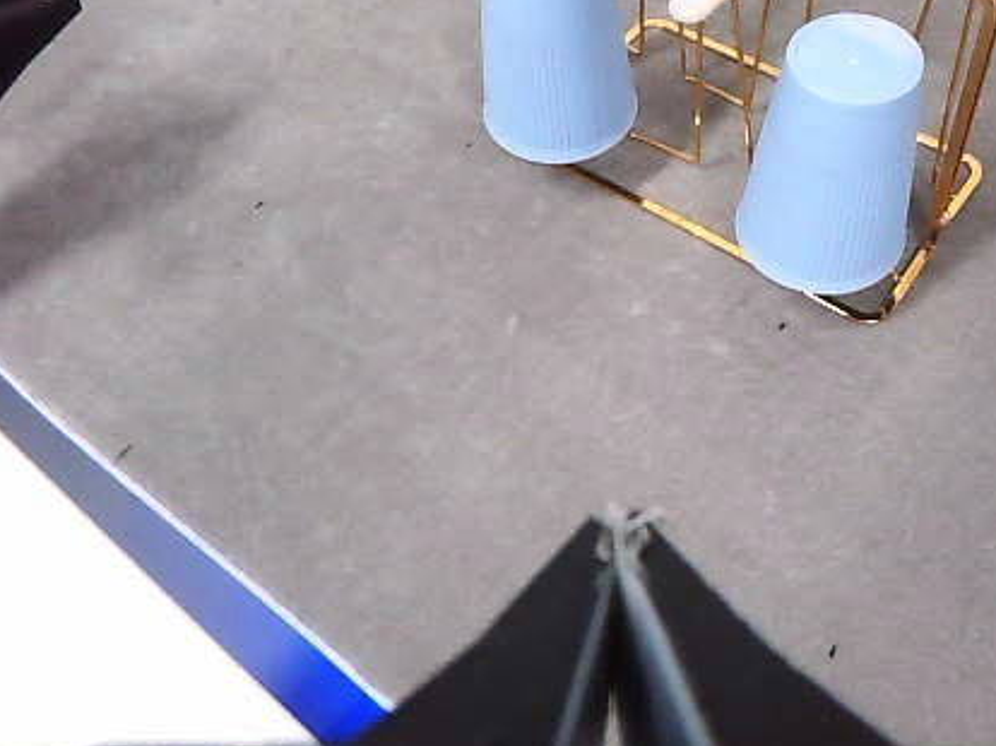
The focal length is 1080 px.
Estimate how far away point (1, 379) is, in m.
0.55
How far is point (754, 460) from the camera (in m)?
0.51
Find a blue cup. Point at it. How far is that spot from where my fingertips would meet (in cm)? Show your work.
Where the fingertips would meet: at (627, 542), depth ≈ 13.4 cm
Blue cup: at (552, 34), depth ≈ 47.8 cm
Ahead = object depth - fingertip depth = 47.8 - 13.4 = 34.4 cm
Right of the fingertips ≈ -3.3 cm
Down from the fingertips ≈ -15.7 cm
Total distance = √(ahead² + right² + down²) = √(34.4² + (-3.3)² + (-15.7)²) = 38.0 cm
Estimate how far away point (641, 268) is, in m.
0.57
